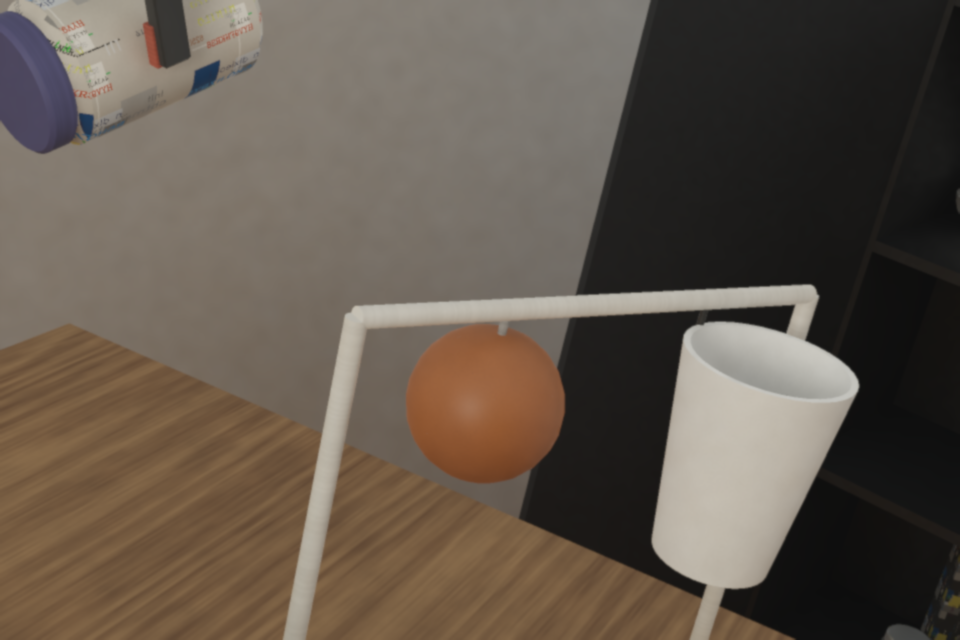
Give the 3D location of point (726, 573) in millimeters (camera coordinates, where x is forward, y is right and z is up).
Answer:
(650, 108, -112)

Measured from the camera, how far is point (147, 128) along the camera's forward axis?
8.354 ft

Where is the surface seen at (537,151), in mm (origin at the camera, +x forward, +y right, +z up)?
(2652, 103, 303)

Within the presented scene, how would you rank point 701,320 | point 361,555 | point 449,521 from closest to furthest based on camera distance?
point 701,320 → point 361,555 → point 449,521

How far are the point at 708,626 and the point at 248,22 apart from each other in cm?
38.2

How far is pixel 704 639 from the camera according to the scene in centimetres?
76.6

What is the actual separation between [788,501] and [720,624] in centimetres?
41.8

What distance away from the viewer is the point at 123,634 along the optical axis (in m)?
0.881

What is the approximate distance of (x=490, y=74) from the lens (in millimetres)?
2584

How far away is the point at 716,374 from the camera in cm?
61.5

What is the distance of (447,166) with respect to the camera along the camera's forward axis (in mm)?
2643

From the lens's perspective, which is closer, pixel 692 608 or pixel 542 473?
pixel 692 608

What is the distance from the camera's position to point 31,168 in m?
2.549

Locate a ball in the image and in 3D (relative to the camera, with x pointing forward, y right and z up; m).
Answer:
(485, 403), at (0.582, 0.002, -0.033)

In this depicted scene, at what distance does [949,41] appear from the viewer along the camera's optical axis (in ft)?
5.868

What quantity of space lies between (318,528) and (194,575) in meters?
0.392

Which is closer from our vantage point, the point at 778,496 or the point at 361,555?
the point at 778,496

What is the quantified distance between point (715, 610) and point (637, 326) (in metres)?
1.013

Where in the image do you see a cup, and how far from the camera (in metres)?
(743, 448), 0.620 metres
